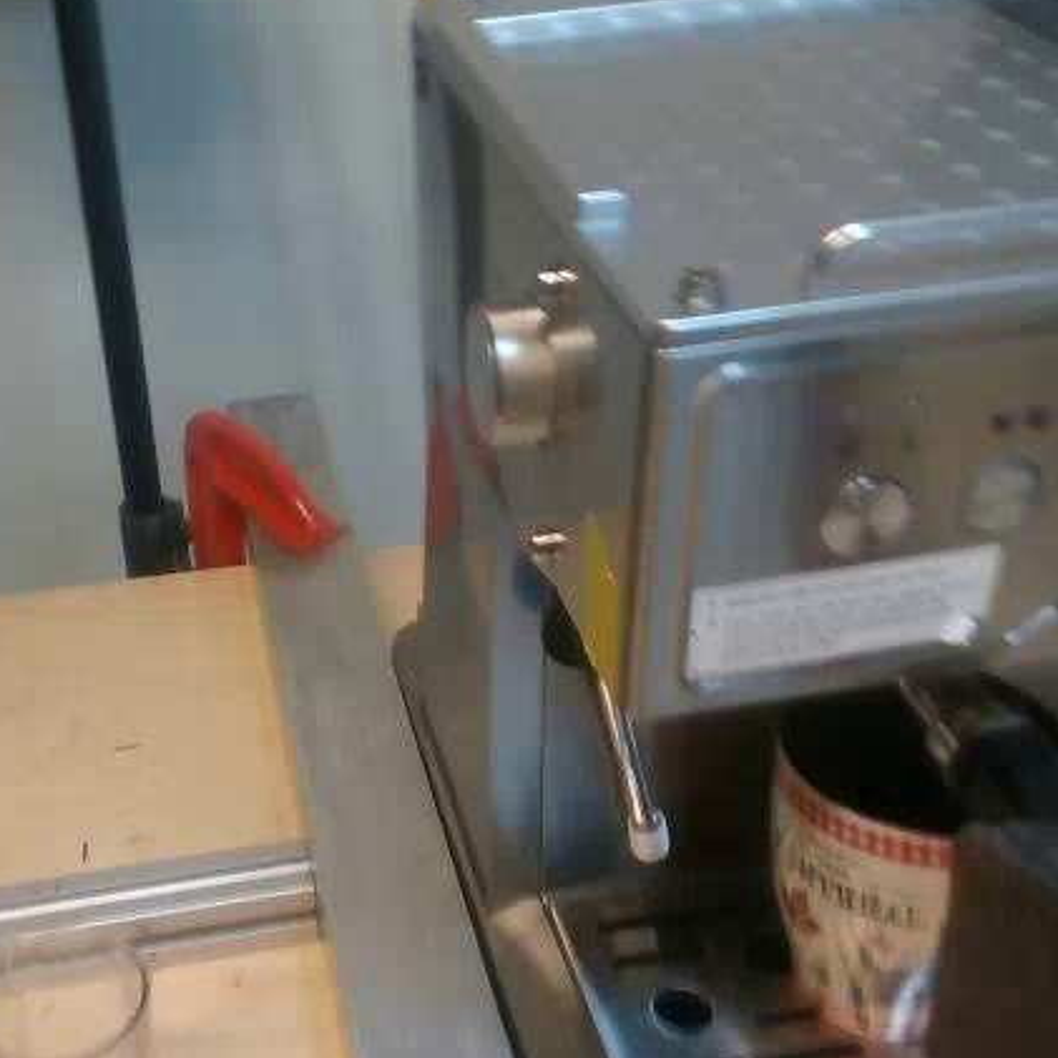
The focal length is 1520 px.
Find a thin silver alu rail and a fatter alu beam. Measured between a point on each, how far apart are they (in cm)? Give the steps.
Thin silver alu rail: at (197, 895), depth ≈ 58.4 cm
Fatter alu beam: at (332, 712), depth ≈ 62.8 cm
Difference across the image ≈ 8.6 cm
Depth difference = 62.8 - 58.4 = 4.4 cm
Straight-line distance = √(difference across the image² + depth difference²) = √(8.6² + 4.4²) = 9.7 cm
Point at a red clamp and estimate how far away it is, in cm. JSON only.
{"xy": [260, 483], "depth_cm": 76.2}
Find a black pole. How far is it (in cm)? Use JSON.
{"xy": [104, 260], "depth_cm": 95.2}
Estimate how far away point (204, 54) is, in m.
1.158
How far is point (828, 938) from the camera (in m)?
0.448
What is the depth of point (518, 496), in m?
0.405
